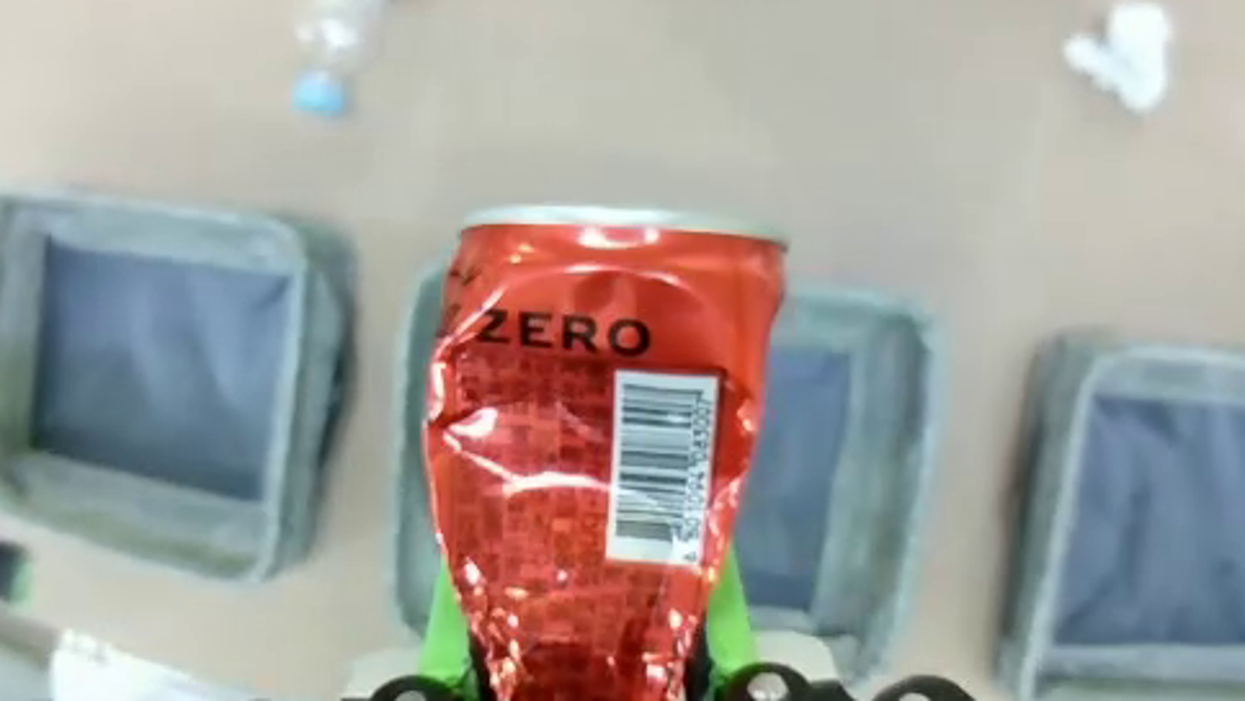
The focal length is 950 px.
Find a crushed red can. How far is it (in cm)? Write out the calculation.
Pixel: (599, 367)
Edges: (436, 524), (721, 570)
Size in pixels = √((721 − 436)² + (570 − 524)²) = 289 px
Actual size ≈ 3.7 cm
Depth = focal length × actual size / size in pixels = 950 × 3.7 / 289 = 12.2 cm
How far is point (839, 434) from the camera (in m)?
0.539
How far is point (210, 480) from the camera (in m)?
0.615
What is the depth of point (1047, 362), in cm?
50.8
